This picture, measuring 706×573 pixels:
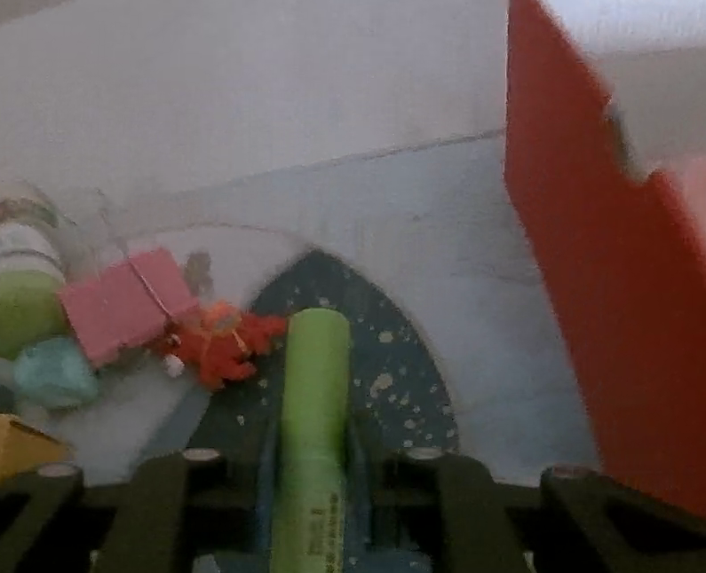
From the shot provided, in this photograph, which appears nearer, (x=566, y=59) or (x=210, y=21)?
(x=566, y=59)

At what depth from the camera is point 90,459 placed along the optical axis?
0.767 ft

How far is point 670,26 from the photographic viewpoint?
0.766 ft

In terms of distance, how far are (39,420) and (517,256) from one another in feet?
0.69

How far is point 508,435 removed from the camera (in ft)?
0.73

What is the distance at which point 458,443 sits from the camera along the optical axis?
0.22 meters

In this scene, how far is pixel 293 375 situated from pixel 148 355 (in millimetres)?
133

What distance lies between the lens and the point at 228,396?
9.61 inches

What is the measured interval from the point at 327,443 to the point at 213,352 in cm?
11.9

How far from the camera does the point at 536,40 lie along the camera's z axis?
0.21 meters

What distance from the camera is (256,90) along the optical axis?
14.51 inches

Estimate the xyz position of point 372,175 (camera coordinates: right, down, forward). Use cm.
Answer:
(0.9, -5.2, 31.0)

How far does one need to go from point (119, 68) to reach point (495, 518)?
41.3cm

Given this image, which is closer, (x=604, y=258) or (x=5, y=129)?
(x=604, y=258)

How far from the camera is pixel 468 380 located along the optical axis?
0.24m

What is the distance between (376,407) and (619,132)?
0.13m

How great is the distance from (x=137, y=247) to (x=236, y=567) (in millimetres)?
162

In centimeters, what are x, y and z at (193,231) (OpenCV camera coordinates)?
(-7.5, -2.6, 30.3)

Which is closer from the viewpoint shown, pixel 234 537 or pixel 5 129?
pixel 234 537

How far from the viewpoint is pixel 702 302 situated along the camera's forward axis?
128mm

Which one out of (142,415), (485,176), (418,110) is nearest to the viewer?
(142,415)

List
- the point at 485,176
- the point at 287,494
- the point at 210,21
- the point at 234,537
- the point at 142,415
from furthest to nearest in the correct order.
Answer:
1. the point at 210,21
2. the point at 485,176
3. the point at 142,415
4. the point at 287,494
5. the point at 234,537

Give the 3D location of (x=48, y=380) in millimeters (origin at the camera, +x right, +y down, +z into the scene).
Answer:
(-117, 37, 236)
